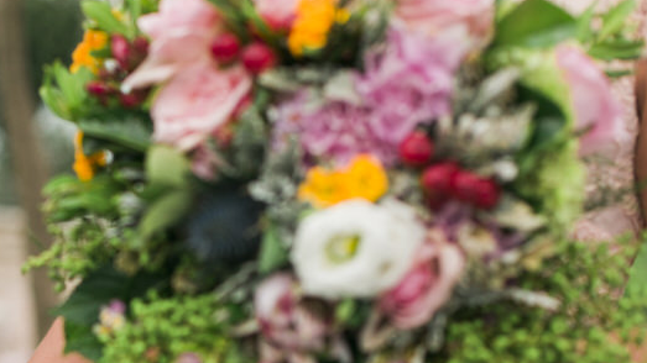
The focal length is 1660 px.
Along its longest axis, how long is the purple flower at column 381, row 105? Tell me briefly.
The estimated length of the purple flower at column 381, row 105 is 0.15 metres.

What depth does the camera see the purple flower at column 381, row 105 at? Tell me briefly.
The purple flower at column 381, row 105 sits 1.23 metres from the camera.

